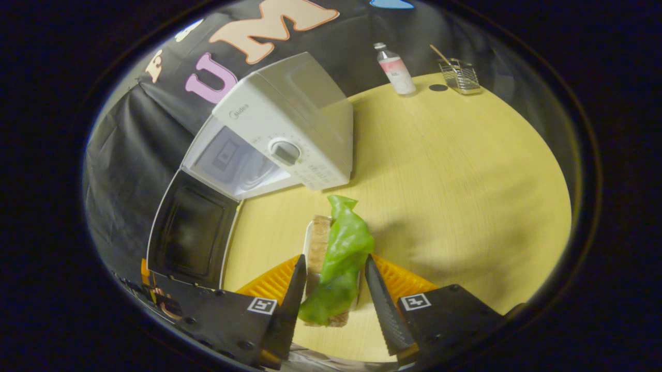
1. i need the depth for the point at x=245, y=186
Approximately 0.438 m
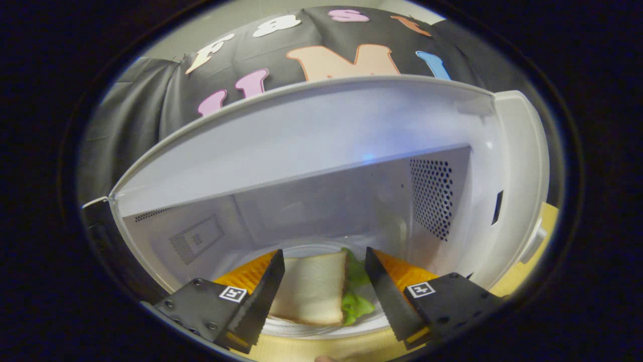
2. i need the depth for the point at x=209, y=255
Approximately 0.188 m
